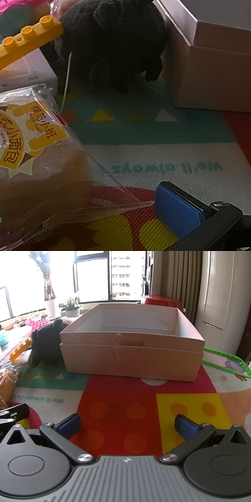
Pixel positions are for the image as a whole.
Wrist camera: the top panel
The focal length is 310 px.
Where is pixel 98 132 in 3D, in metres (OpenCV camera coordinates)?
(-0.017, 0.004, 0.198)

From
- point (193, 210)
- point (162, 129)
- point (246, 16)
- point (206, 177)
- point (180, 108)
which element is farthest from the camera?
point (246, 16)

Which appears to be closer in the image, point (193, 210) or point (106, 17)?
point (193, 210)

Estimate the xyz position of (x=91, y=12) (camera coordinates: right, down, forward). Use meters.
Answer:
(-0.021, -0.079, 0.205)

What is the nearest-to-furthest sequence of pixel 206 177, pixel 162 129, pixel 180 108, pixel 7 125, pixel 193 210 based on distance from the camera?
1. pixel 193 210
2. pixel 7 125
3. pixel 206 177
4. pixel 162 129
5. pixel 180 108

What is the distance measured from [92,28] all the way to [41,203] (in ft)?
0.423

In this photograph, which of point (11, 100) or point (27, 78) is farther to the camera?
point (27, 78)

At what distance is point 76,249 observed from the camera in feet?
0.432

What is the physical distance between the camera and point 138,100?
23.4 centimetres

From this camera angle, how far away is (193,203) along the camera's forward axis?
110mm

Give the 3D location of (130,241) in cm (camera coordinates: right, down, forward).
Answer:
(0.4, 5.4, 14.0)

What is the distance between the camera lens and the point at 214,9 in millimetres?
366

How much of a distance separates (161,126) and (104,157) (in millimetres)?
51

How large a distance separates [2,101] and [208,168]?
0.128 meters

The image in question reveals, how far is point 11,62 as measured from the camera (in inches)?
7.83

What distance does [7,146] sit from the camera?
0.124 meters

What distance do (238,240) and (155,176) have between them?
89mm

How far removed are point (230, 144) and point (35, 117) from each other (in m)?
0.137

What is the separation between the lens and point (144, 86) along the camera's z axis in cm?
24.9

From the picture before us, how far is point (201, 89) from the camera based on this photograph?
230 millimetres

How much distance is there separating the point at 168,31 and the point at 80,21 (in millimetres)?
72

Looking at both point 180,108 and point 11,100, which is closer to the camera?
point 11,100

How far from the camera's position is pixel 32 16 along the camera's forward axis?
267 millimetres
